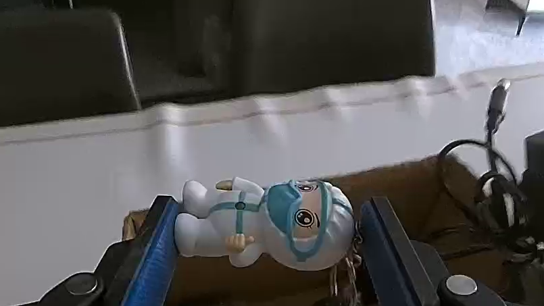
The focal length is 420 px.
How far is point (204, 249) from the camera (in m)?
0.110
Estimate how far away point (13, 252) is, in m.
0.362
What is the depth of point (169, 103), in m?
1.670
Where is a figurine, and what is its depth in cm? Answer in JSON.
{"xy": [303, 222], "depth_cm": 10.6}
